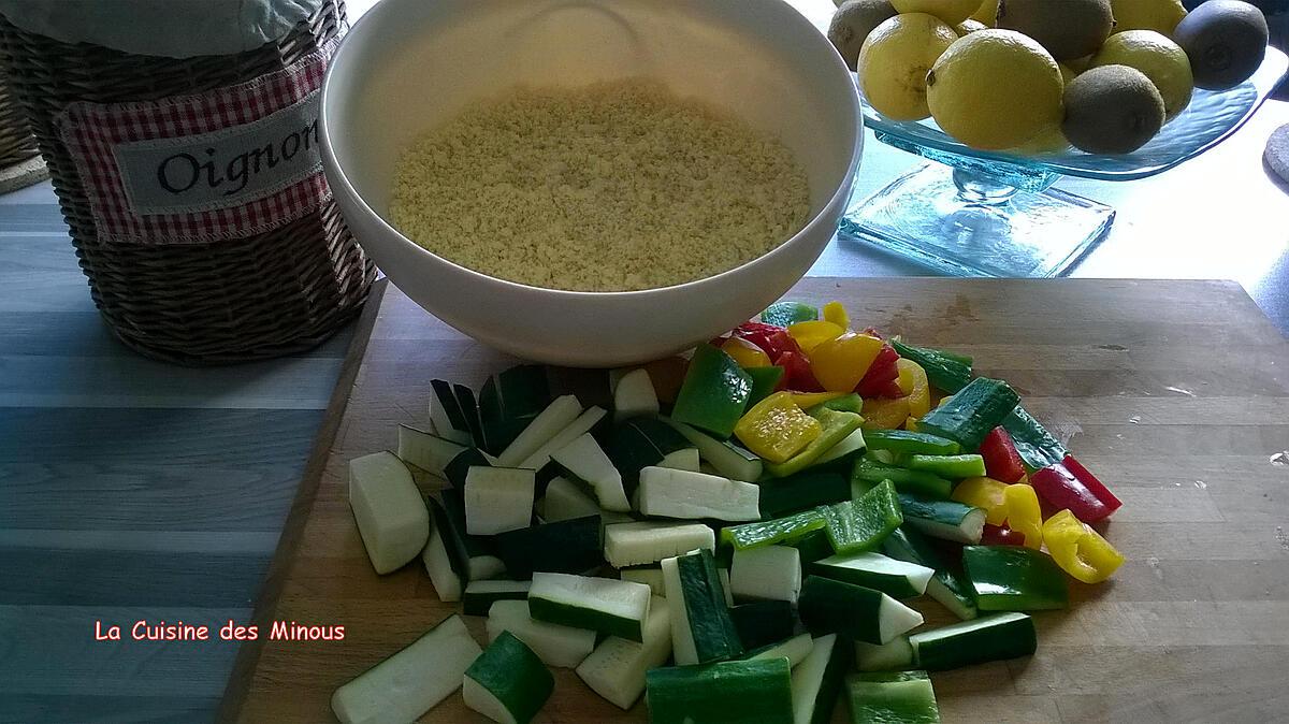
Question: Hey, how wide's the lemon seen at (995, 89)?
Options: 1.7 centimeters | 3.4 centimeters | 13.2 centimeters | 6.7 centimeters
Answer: 6.7 centimeters

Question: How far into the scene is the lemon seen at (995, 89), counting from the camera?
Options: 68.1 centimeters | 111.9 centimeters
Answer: 68.1 centimeters

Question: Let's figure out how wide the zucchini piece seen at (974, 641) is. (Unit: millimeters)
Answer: 17 millimeters

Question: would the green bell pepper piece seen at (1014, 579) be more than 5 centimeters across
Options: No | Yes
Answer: No

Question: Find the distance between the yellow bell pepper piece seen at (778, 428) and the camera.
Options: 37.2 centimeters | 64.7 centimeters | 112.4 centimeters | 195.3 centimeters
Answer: 64.7 centimeters

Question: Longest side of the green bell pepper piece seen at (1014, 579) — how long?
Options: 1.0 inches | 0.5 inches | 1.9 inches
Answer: 1.9 inches

